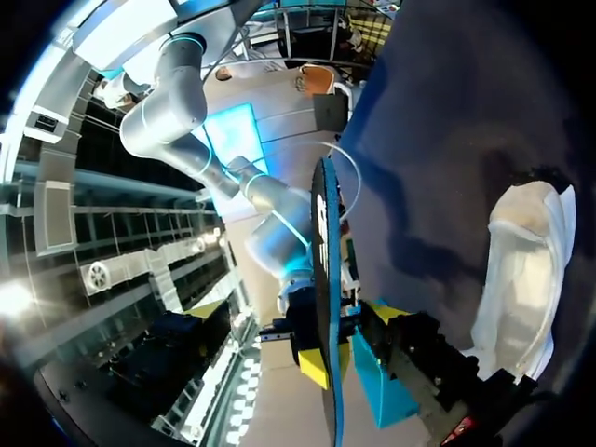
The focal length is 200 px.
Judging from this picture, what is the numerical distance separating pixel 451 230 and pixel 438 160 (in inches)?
4.56

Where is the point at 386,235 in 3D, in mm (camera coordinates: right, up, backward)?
(263, -20, -530)

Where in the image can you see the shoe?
(525, 269)

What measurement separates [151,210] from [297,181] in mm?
4891

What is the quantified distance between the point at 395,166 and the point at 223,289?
731.9 centimetres

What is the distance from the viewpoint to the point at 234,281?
275.85 inches

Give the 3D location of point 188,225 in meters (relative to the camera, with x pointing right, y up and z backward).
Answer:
(-3.702, 0.078, -6.065)

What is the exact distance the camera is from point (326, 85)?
1339 millimetres

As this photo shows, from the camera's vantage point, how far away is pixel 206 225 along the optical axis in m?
6.95

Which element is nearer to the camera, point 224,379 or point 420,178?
point 420,178

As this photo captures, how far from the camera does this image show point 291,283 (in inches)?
12.58

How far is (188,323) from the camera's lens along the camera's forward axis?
0.226 feet

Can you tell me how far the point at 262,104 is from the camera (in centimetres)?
178.1

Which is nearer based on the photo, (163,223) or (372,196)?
(372,196)

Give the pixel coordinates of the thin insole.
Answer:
(327, 279)

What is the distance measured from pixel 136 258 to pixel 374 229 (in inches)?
183.00

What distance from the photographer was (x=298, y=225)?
377 millimetres

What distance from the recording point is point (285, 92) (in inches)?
69.68

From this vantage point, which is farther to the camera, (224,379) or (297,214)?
(224,379)
